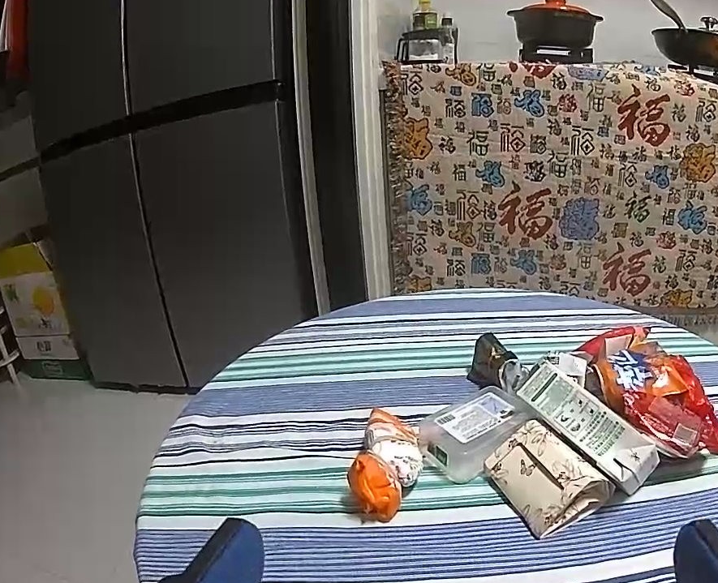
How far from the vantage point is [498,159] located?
98.6cm

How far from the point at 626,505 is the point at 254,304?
1015mm

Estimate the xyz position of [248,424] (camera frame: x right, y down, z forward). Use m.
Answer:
(-0.110, 0.124, 0.464)

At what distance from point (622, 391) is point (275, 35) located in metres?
0.945

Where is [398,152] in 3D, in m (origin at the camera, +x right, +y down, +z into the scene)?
(0.075, -0.296, 1.033)

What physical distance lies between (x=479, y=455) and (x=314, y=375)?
22.3cm

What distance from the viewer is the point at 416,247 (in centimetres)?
110.9

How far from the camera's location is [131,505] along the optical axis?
1.067 meters

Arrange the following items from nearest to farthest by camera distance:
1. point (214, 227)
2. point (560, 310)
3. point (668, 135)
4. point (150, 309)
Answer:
point (560, 310) < point (668, 135) < point (214, 227) < point (150, 309)

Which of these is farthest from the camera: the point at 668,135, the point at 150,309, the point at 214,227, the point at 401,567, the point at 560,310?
the point at 150,309

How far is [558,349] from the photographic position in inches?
20.97

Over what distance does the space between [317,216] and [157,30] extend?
0.622 metres

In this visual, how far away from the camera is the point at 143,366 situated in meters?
1.394

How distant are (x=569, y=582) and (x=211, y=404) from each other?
385 millimetres

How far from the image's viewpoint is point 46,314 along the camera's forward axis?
146.3 centimetres

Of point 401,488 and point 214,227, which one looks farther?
point 214,227

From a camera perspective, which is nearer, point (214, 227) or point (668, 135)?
point (668, 135)

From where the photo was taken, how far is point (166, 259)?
122.1 centimetres

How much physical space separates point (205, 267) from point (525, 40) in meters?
0.988

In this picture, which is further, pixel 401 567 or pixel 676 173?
pixel 676 173

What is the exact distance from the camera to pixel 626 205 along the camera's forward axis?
0.950m

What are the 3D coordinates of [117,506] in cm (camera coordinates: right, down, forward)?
(-63.8, 49.6, 106.8)

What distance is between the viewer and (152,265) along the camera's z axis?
4.062ft
